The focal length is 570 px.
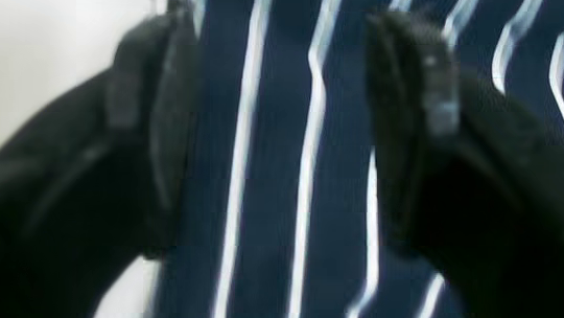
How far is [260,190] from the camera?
22.8 centimetres

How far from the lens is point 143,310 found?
0.742 feet

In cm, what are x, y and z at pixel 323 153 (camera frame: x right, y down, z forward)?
(1.7, -0.3, 23.1)

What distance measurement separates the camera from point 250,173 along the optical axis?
0.228 meters

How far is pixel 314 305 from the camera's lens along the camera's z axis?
9.13 inches

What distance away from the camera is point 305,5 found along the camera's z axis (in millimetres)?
225

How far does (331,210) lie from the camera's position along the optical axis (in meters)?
0.231

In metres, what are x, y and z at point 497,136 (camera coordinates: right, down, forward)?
(0.029, -0.003, 0.076)

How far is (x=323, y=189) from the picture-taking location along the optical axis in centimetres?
23.1

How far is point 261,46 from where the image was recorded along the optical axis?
0.742 ft

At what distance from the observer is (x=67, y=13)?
0.227 meters
